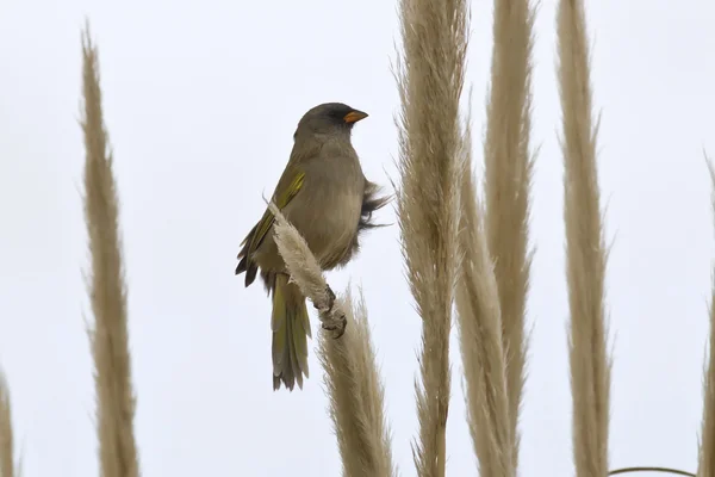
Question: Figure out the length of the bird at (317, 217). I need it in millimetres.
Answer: 187 millimetres.

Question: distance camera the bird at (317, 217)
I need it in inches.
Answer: 35.2 inches.

